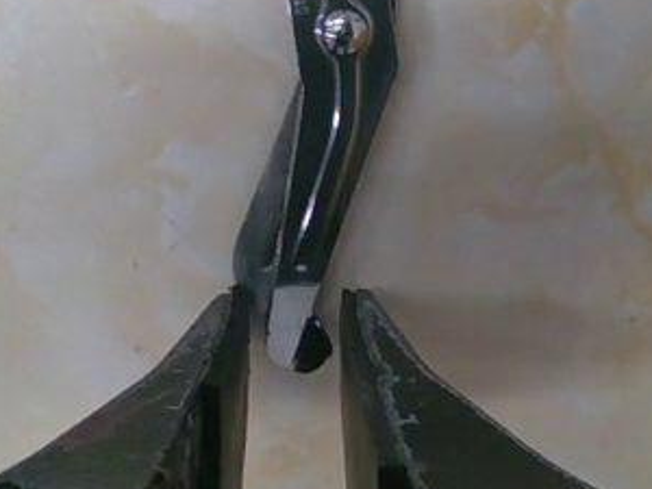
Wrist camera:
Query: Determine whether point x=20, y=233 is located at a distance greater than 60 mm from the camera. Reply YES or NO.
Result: YES.
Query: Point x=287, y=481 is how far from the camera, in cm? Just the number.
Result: 16.9
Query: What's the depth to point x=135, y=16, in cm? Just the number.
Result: 12.8
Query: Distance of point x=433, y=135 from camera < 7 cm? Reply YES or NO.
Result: NO.
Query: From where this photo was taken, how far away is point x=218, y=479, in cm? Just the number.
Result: 10.1
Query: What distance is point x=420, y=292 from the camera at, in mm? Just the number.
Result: 151
